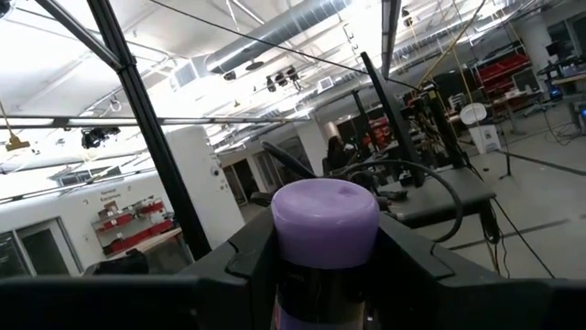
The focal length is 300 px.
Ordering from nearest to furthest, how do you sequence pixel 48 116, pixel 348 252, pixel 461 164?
pixel 348 252 → pixel 461 164 → pixel 48 116

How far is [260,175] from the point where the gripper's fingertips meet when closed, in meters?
5.252

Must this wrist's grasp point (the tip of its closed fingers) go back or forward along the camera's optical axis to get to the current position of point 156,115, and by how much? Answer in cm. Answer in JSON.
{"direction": "forward", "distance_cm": 55.6}

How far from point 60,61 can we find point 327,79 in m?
3.656

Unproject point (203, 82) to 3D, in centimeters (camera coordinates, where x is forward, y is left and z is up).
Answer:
(409.9, 123.6, 116.2)

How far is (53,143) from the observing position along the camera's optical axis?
4.367 m

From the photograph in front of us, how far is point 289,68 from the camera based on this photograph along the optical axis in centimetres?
501.5

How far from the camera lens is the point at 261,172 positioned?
5344 millimetres

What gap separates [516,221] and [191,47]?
153.93 inches

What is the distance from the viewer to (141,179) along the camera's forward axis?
5602mm

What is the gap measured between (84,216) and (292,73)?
14.117ft

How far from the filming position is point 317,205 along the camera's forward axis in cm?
8.5

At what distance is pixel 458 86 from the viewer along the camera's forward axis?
192.17 inches

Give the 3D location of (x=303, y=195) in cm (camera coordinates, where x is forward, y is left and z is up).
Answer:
(9.1, -0.3, -0.9)

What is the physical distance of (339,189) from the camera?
0.310 ft

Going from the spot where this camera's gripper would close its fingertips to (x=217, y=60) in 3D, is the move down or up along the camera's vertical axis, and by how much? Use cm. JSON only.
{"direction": "up", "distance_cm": 131.7}

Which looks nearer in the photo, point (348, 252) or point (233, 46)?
point (348, 252)

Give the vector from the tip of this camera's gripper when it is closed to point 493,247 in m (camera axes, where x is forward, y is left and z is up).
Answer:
(1.258, -0.922, -0.361)

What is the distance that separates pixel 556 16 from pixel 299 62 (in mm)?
3859

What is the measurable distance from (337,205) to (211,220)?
14.225ft

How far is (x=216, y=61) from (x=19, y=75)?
1923mm

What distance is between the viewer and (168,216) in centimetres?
572.1

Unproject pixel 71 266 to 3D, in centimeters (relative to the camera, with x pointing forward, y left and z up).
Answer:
(473.9, 356.2, -161.0)

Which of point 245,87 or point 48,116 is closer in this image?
point 48,116

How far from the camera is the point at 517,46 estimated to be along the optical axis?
4.584m

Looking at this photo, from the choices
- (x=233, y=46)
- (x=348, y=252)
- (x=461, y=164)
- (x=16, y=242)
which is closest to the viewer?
(x=348, y=252)
